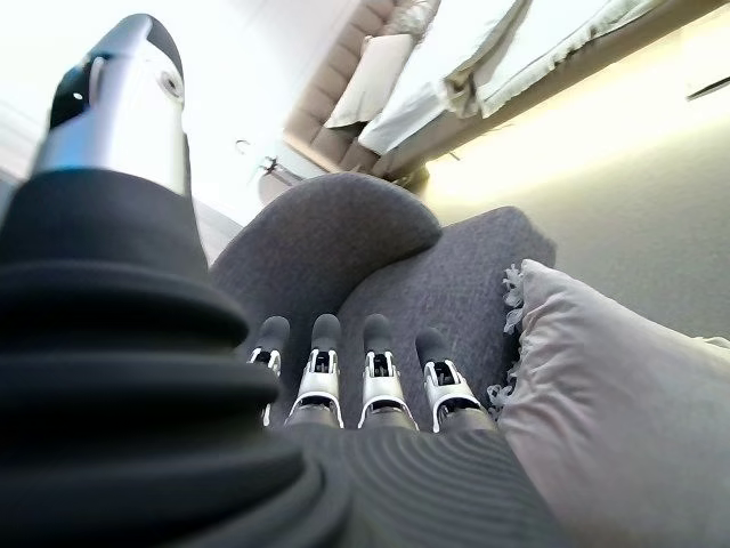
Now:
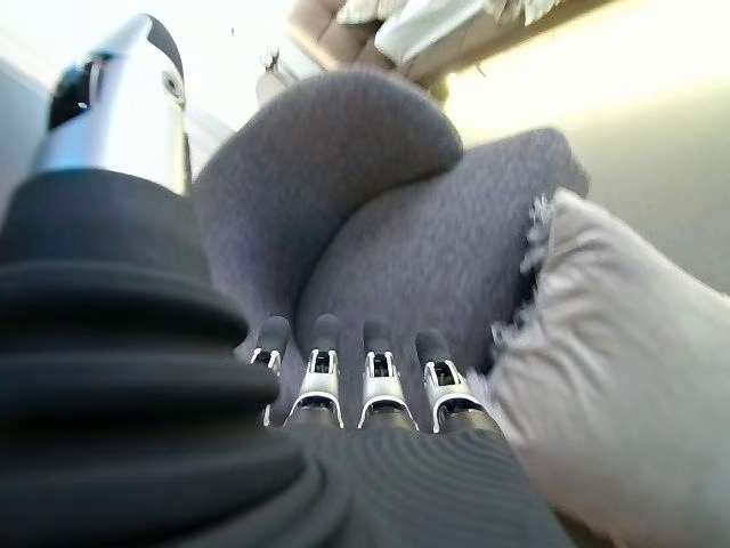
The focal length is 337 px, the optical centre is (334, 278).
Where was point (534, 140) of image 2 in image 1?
[498, 219]
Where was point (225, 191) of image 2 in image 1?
[235, 280]
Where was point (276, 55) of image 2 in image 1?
[275, 159]
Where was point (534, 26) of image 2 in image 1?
[491, 119]
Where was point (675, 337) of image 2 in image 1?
[648, 380]
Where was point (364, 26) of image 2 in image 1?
[349, 128]
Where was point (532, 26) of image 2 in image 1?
[489, 119]
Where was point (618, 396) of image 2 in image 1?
[607, 442]
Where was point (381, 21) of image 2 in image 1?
[363, 123]
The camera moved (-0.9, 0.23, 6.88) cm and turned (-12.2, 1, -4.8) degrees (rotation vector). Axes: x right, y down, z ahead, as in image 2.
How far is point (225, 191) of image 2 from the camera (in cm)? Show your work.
In image 1: (235, 280)
Lens distortion: small
With the camera's turn undone = (235, 280) rotated by (12.2, -1, 4.8) degrees = (229, 198)
Disparity in y = 198 − 191 = 7 px, too small to triangulate
Estimated depth ≈ 86.4 cm
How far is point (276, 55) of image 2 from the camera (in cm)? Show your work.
In image 1: (275, 159)
Lens distortion: small
With the camera's turn undone = (275, 159) rotated by (12.2, -1, 4.8) degrees = (277, 64)
Disparity in y = 64 − 55 = 9 px, too small to triangulate
Estimated depth ≈ 163.5 cm
